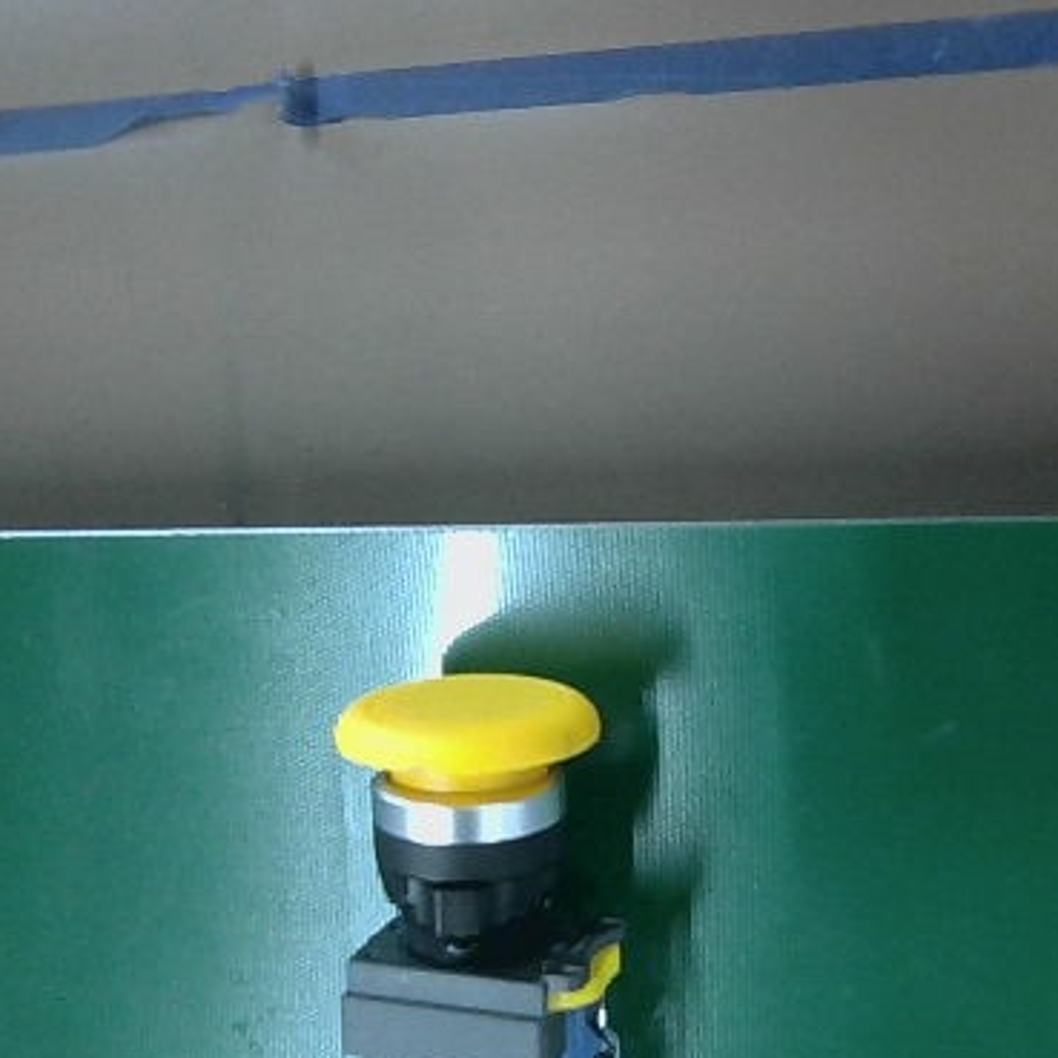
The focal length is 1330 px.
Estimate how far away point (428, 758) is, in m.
0.192
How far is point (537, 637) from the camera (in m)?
0.218
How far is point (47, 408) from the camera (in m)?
0.319
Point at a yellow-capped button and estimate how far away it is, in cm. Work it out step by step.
Pixel: (460, 732)
Edge pixels: (336, 734), (597, 734)
Size in the image = 597 - 336 = 261 px
Actual size ≈ 4.0 cm
Depth = focal length * actual size / size in the image = 1330 * 4.0 / 261 = 20.4 cm
